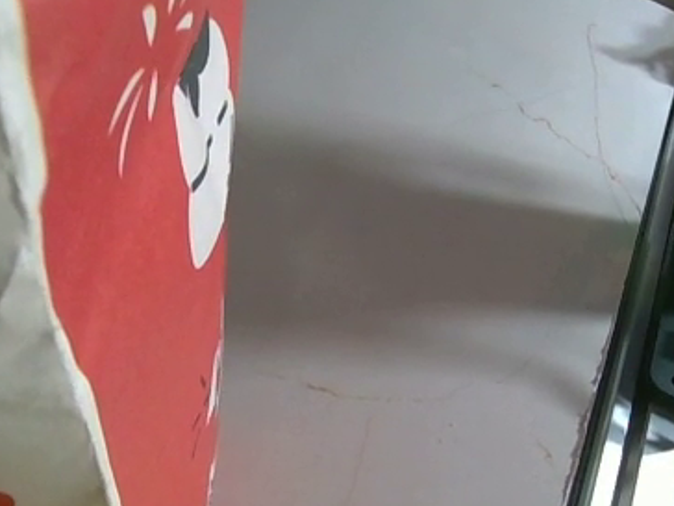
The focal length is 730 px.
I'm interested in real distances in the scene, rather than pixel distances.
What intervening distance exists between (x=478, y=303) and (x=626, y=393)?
0.084 metres

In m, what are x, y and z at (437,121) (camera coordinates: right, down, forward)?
(0.060, -0.076, 0.437)

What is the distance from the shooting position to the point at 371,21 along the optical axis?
481mm

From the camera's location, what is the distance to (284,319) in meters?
0.333

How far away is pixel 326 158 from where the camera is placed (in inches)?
15.73

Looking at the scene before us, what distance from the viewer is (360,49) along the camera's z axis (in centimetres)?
46.2

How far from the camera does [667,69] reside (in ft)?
1.713

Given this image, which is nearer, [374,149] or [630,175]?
[374,149]

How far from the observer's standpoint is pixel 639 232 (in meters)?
0.417

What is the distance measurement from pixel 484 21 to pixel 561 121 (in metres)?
0.096

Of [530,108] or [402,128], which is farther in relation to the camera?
[530,108]

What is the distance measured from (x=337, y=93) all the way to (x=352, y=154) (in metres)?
0.048

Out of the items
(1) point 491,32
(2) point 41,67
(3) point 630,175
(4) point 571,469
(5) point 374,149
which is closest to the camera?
(2) point 41,67

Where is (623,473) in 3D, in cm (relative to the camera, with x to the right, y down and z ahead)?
(13.1, 10.1, 32.3)

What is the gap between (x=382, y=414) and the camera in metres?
0.314

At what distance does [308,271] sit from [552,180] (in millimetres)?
166

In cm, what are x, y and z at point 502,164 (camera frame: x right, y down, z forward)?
(9.6, -5.1, 42.7)

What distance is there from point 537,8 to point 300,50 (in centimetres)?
19.1

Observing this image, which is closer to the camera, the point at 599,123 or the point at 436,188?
the point at 436,188

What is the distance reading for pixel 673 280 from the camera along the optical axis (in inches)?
15.33

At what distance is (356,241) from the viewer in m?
0.370

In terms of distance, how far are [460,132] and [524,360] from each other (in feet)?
0.497

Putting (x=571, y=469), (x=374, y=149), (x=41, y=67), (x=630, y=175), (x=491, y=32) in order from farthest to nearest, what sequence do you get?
(x=491, y=32)
(x=630, y=175)
(x=374, y=149)
(x=571, y=469)
(x=41, y=67)
